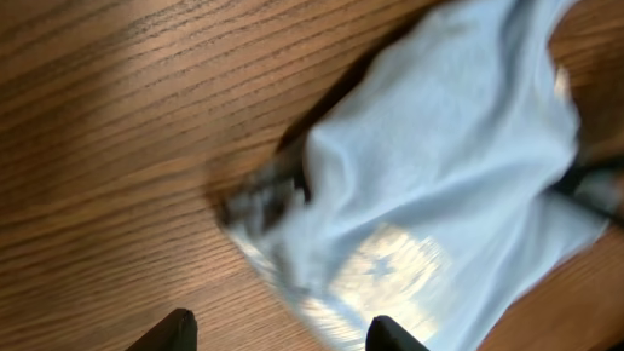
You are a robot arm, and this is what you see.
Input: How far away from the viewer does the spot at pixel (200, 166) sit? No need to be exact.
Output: about 19 centimetres
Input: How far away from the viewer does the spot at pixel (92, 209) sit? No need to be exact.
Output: about 17 centimetres
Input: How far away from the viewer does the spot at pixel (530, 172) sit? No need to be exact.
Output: about 28 centimetres
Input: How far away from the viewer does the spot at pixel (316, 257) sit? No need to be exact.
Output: about 23 centimetres
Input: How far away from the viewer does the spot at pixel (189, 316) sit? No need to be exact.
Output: about 9 centimetres
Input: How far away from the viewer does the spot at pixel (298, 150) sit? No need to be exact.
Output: about 21 centimetres
